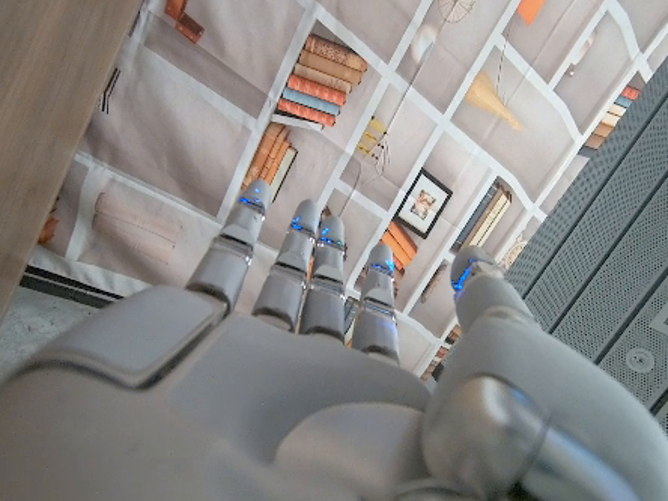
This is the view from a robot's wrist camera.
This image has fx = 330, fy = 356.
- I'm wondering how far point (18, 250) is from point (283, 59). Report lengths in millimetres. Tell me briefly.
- The distance of point (283, 59) from point (18, 250) is about 480 millimetres.
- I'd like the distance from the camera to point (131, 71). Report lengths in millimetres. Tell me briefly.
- Point (131, 71) is at a depth of 520 millimetres.
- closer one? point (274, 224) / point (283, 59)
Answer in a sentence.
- Between point (274, 224) and point (283, 59), the one more in the foreground is point (283, 59).
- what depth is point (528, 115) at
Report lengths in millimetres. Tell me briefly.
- The distance from the camera to point (528, 115) is 674 millimetres.
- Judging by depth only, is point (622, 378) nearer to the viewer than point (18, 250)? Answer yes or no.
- no
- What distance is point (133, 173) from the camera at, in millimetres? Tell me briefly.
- Point (133, 173) lies at roughly 567 millimetres from the camera.
